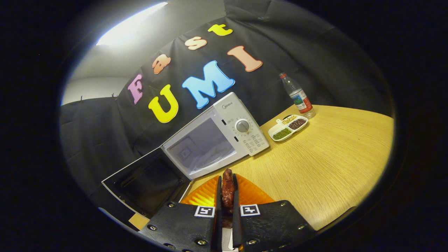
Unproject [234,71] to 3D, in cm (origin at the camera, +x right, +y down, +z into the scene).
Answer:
(4.8, -48.8, 72.7)

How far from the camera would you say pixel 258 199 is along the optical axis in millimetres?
80

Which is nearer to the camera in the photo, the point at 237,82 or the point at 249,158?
the point at 249,158

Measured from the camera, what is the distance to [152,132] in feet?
2.959

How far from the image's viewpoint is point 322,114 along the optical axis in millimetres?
316

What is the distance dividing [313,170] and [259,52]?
931mm

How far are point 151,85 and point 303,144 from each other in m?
1.218

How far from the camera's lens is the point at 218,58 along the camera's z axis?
722 millimetres

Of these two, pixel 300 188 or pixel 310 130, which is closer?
pixel 300 188

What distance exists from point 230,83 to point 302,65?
0.544 metres

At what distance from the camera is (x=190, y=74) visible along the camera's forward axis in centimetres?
77.0

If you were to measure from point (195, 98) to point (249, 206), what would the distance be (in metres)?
0.847

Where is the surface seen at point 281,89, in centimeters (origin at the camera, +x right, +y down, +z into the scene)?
(37.8, -33.6, 70.0)

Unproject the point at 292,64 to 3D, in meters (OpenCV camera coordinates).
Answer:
(0.477, -0.552, 0.599)

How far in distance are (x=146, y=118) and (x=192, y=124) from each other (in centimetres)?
84.0

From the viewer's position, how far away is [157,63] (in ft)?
2.606

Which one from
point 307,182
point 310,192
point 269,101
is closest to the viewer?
point 310,192

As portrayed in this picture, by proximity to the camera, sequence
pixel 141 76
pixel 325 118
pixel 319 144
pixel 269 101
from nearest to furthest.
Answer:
pixel 319 144
pixel 325 118
pixel 269 101
pixel 141 76

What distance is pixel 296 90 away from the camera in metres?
0.344

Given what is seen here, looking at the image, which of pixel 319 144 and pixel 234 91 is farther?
pixel 234 91

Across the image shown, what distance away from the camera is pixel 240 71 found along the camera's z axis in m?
0.720

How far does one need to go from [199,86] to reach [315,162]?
848mm

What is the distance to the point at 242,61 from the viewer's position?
2.306 feet
